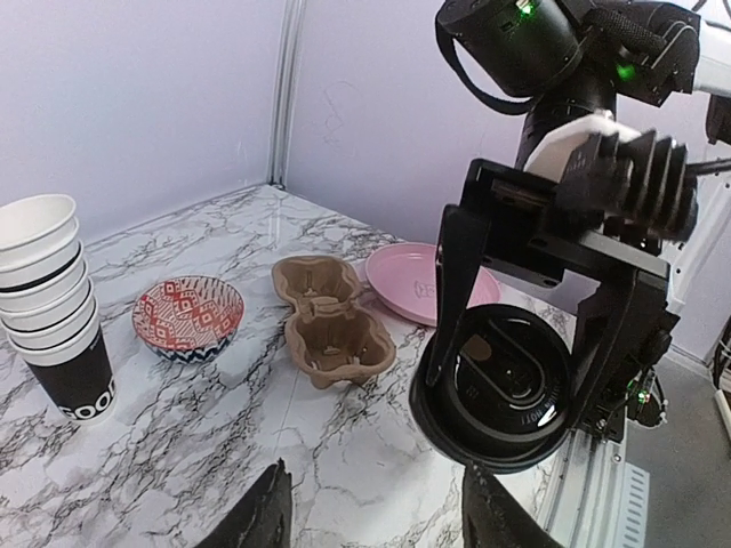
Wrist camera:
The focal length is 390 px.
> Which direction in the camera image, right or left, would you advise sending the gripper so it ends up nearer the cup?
left
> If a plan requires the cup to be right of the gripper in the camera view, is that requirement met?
no
